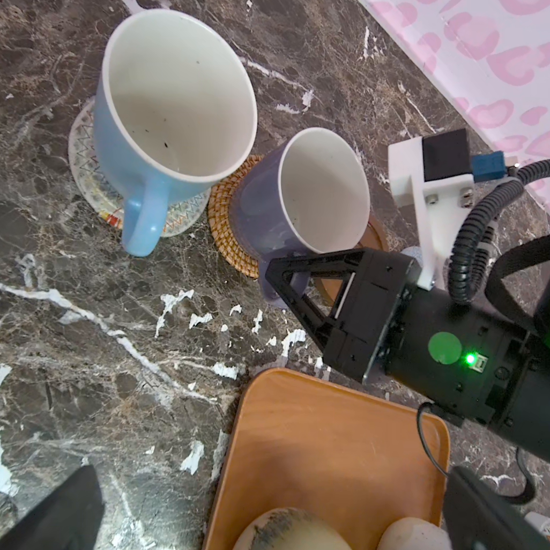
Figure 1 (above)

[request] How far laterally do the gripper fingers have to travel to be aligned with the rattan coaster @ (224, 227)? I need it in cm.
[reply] left by 3.5 cm
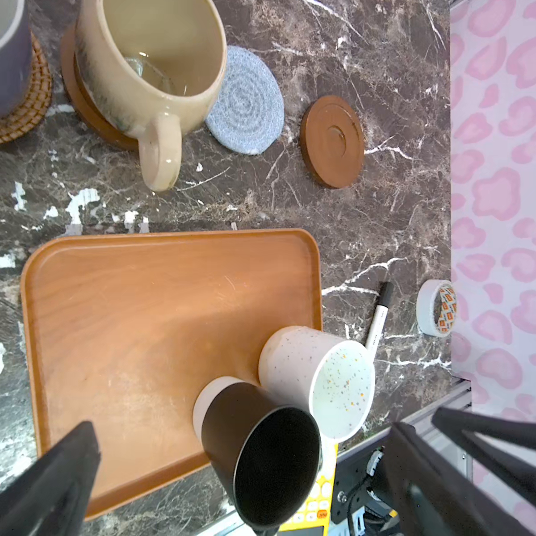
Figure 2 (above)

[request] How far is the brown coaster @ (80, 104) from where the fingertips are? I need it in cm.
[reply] 26.4 cm
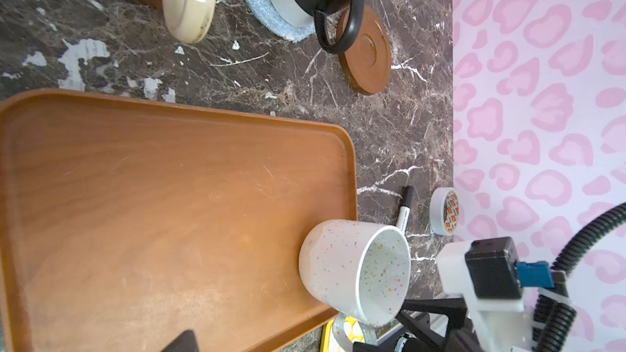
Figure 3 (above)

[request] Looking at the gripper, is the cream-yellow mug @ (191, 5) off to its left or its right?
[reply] left
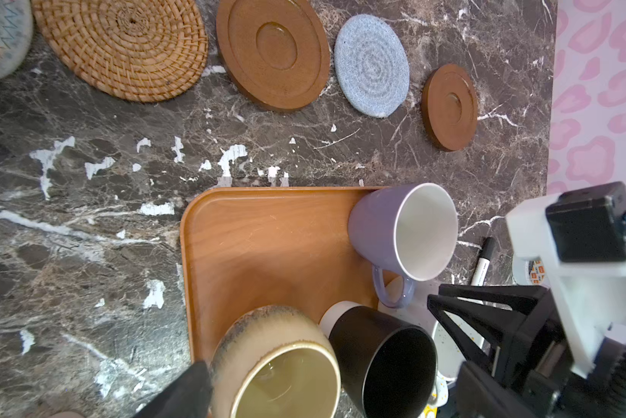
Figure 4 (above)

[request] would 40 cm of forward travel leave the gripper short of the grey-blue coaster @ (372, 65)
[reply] no
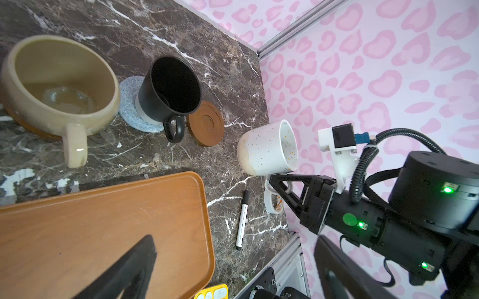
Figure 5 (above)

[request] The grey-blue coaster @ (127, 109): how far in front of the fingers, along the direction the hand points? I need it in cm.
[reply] 24.1 cm
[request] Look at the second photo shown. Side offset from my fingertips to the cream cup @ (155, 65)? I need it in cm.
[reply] left by 7.1 cm
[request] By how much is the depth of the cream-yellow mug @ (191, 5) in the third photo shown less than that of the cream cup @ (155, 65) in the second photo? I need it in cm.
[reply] 12.2 cm
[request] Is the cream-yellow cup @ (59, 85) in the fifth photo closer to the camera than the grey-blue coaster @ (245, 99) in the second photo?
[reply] yes
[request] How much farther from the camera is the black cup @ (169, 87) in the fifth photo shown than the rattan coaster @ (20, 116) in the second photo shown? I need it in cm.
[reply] 9.8 cm
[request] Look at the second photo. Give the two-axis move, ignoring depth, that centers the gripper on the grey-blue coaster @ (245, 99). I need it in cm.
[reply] right by 1.2 cm / up by 9.4 cm
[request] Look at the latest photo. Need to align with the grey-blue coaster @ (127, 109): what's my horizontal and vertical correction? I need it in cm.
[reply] left by 18.6 cm / up by 1.3 cm
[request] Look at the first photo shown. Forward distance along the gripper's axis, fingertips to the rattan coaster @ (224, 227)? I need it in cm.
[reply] 23.6 cm
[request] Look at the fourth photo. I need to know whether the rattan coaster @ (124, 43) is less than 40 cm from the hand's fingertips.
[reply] yes
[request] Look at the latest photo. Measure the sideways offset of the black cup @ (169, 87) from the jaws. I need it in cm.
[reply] left by 12.1 cm
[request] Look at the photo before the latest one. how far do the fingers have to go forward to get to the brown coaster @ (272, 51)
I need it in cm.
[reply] 23.0 cm
